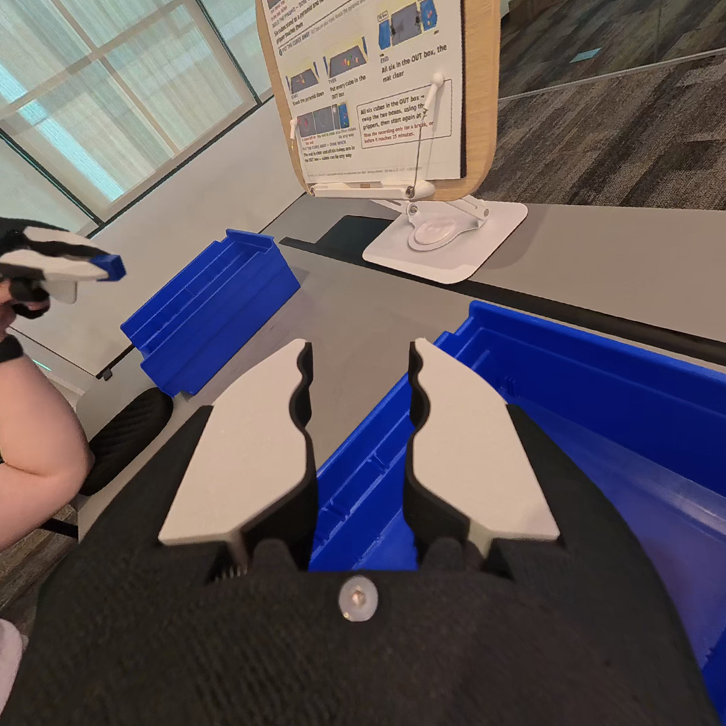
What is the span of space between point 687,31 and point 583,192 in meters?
1.53

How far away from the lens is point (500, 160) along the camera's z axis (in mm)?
2016

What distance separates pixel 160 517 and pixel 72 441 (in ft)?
1.91

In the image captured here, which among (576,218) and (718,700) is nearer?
(718,700)

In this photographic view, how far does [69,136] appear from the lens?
217.8cm

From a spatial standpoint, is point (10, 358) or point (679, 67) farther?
point (679, 67)

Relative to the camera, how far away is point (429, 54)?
0.28m

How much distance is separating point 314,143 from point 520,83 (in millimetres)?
3101

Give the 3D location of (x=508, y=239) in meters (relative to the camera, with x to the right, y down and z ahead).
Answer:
(0.192, -0.163, 0.448)

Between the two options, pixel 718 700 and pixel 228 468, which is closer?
pixel 228 468

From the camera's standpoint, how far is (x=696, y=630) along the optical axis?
187 millimetres

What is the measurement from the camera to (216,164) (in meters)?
2.67

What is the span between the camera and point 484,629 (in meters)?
0.05

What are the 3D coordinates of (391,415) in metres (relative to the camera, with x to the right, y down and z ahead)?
(0.021, 0.039, 0.256)

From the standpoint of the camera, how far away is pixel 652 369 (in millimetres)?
189

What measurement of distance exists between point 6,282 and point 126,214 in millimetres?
2615

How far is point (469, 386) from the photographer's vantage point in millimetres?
101
